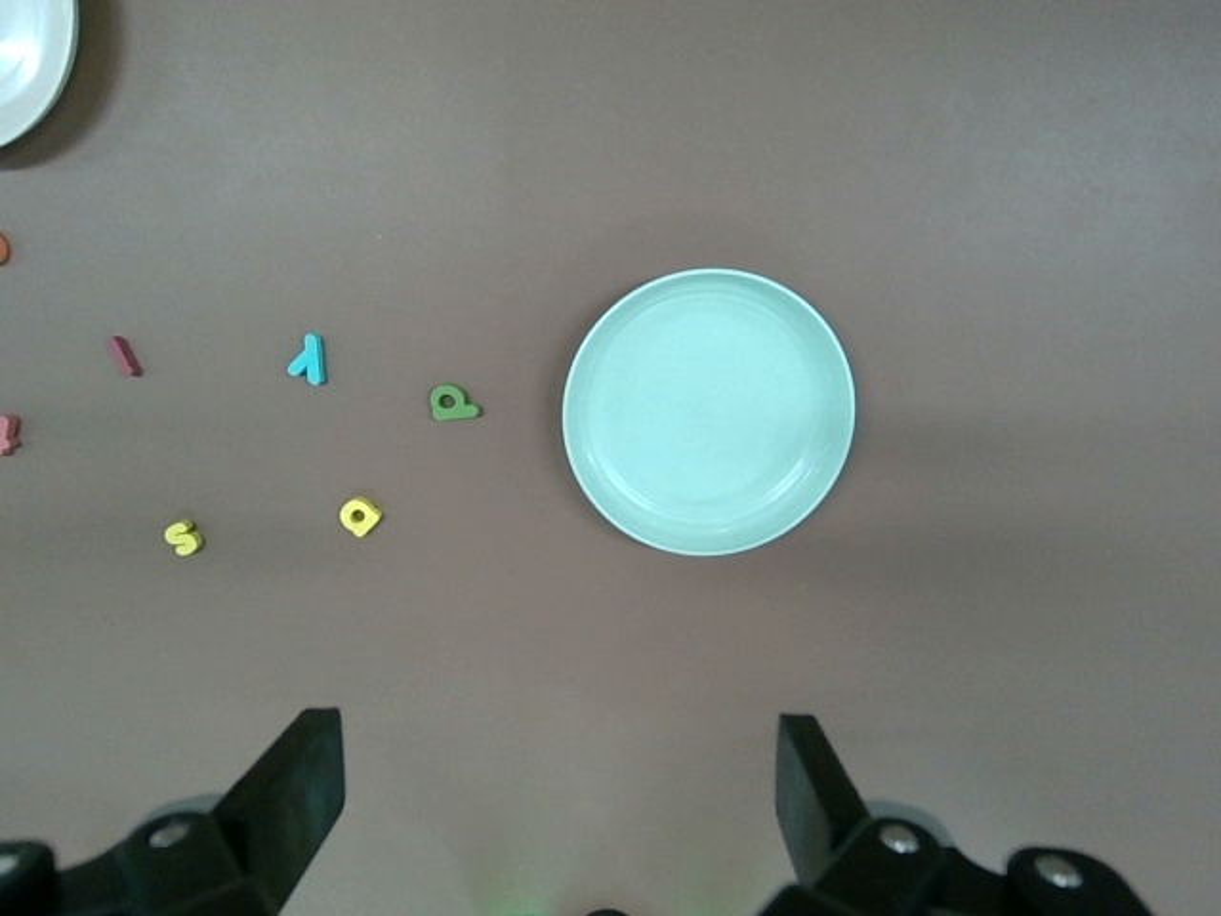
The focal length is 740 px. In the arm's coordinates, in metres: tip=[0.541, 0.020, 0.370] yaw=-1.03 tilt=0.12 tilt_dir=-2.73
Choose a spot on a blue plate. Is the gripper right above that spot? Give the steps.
Blue plate: pixel (710, 401)
Where the gripper would land: (602, 422)
Offset right in the image ~ 0.075 m
Offset up in the image ~ 0.013 m
Image right, in the arm's axes = (cos(yaw), sin(yaw)) = (cos(-1.03), sin(-1.03)) = (0.515, -0.857)
Image up, in the arm's axes = (-sin(yaw), cos(yaw)) = (0.857, 0.515)
Move = offset right * image right + offset up * image up = 0.075 * (0.515, -0.857) + 0.013 * (0.857, 0.515) = (0.050, -0.058) m
New position = tip + move = (0.541, 0.020) + (0.050, -0.058) = (0.591, -0.038) m
Distance to move = sqrt(0.050**2 + (-0.058)**2) = 0.077 m
Lined up (within 0.02 m)? 0.077 >= 0.02, so no
